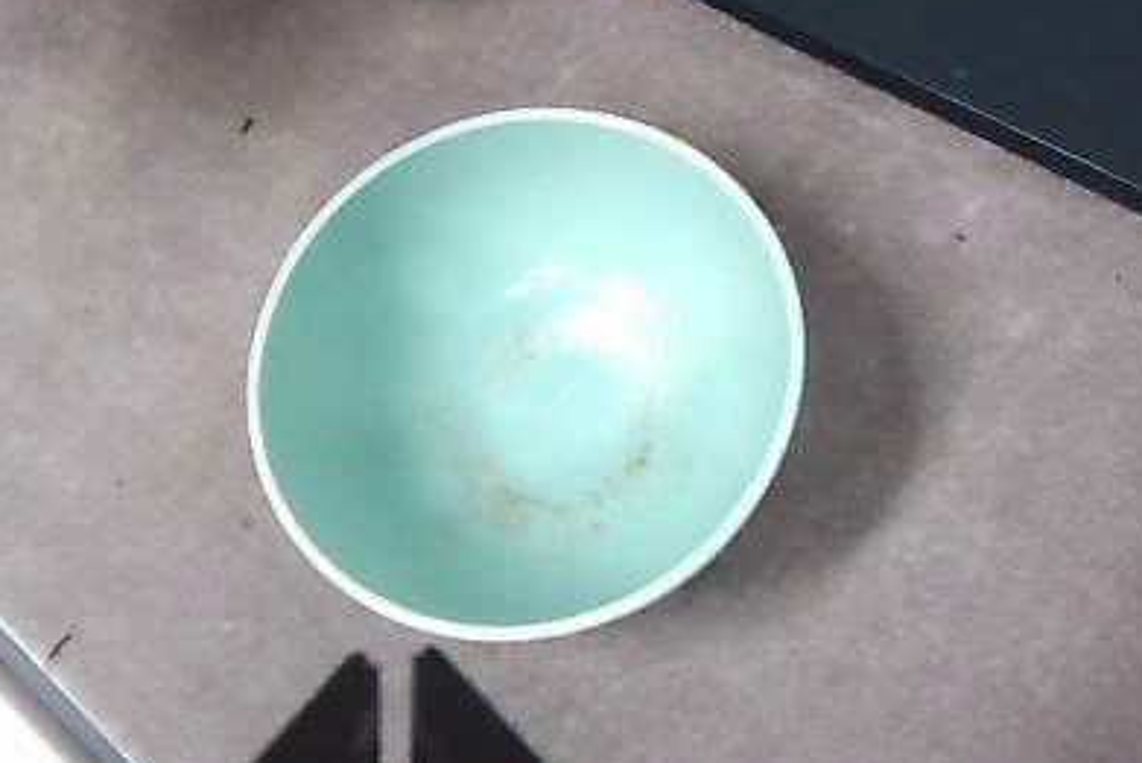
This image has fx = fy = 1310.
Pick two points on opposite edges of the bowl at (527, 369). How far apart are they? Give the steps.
True size: about 11.7 cm
Edges: (252, 377), (801, 377)
Apparent size = 801 - 252 = 549 px
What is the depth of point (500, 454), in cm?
32.7
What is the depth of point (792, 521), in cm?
30.2
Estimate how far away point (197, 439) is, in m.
0.359
